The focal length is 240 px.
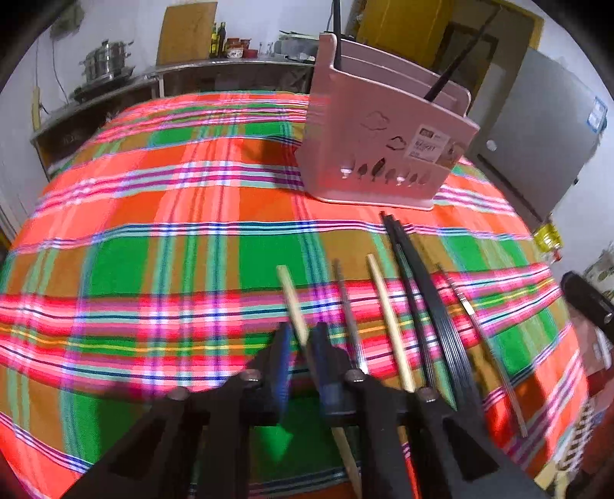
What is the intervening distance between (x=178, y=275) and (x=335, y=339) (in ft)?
0.337

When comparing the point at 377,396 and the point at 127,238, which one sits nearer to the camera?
the point at 377,396

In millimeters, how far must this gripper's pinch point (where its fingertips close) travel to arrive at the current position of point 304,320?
6

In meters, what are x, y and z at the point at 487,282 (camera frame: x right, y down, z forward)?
(0.181, 0.014, 0.181)

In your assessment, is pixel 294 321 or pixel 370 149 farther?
pixel 370 149

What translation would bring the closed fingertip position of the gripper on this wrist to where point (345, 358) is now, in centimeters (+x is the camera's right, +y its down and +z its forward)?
(1.7, 0.2, -3.9)

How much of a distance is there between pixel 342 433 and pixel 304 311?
72 mm

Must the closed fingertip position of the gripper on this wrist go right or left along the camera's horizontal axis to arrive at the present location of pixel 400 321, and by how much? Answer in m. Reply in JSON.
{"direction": "right", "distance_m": 0.063}

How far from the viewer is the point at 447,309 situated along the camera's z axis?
0.153 metres

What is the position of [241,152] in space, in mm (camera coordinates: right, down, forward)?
(-64, -117, 213)

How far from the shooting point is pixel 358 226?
18.3 cm

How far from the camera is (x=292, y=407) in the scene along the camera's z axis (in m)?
0.103

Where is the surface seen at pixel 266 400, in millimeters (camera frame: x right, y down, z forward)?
(-13, 44, 69)

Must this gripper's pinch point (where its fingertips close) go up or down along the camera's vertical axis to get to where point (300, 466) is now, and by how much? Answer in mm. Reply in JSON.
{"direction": "down", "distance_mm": 62}

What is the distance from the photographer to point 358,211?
0.196 metres

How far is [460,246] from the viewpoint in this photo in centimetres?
20.1

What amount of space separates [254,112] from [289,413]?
1.134ft

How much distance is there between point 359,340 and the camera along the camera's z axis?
0.129 meters

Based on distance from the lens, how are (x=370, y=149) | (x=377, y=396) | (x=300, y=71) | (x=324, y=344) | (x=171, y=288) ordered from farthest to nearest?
(x=300, y=71) → (x=370, y=149) → (x=171, y=288) → (x=324, y=344) → (x=377, y=396)

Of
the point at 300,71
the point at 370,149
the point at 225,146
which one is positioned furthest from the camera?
the point at 300,71

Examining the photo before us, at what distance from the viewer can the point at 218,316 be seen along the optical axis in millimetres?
125

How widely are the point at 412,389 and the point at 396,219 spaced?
0.146m

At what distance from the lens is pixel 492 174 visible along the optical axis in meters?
0.824

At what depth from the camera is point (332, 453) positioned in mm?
91

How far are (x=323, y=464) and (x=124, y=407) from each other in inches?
4.22

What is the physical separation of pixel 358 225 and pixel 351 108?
9.1cm
